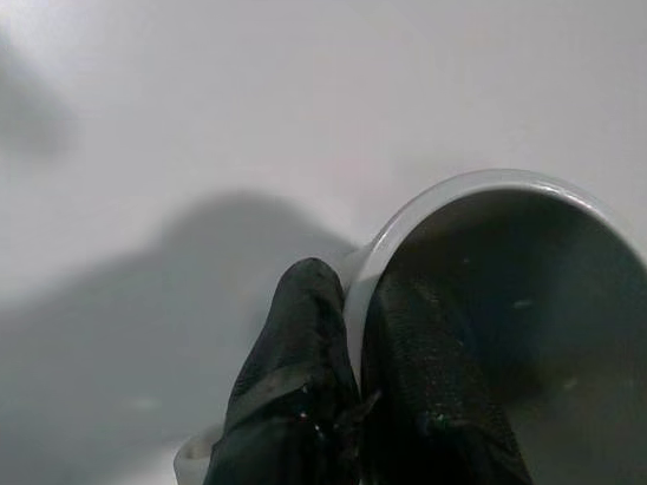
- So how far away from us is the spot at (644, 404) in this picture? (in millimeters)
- Around 104 mm.
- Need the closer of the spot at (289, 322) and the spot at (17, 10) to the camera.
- Looks like the spot at (289, 322).
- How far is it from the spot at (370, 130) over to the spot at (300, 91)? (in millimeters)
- It's about 27 mm.
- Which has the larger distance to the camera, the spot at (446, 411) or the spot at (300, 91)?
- The spot at (300, 91), I'd say.
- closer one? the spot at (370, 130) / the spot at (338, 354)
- Pretty sure it's the spot at (338, 354).
